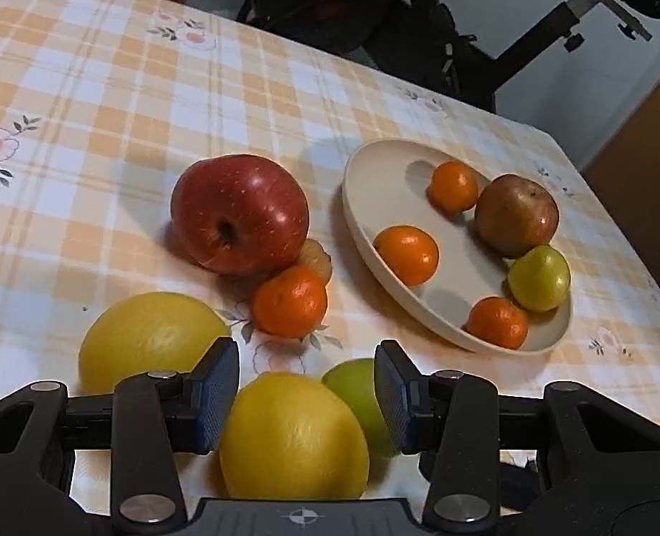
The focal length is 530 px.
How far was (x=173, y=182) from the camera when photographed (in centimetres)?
29.7

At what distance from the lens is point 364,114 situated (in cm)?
46.6

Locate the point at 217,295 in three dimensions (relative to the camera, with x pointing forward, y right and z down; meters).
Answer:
(0.261, -0.056, 0.014)

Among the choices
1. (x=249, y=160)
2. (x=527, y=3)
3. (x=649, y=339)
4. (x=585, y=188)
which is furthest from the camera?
(x=527, y=3)

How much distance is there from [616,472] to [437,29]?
1.13 m

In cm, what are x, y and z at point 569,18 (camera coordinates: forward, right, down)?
(103.7, 55.6, -55.7)

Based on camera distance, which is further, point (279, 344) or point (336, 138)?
point (336, 138)

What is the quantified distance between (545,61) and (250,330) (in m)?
1.41

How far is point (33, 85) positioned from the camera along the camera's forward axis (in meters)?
0.29

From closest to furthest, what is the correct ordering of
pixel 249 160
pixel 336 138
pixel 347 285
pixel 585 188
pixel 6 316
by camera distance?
pixel 6 316, pixel 249 160, pixel 347 285, pixel 336 138, pixel 585 188

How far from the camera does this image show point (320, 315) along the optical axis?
256mm

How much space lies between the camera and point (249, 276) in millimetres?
278

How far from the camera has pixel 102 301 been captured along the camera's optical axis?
22.6 cm

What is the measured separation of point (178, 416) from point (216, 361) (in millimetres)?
26

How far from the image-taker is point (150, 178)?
0.950 ft

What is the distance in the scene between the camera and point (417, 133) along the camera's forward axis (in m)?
0.49

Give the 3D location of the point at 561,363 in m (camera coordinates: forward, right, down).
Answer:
(0.363, 0.170, 0.072)

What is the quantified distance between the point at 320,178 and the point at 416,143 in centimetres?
9.3

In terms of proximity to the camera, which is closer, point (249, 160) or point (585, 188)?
point (249, 160)

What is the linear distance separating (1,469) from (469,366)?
28.7cm

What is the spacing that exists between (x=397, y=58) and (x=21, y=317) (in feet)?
4.34

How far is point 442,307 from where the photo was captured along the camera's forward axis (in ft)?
1.09
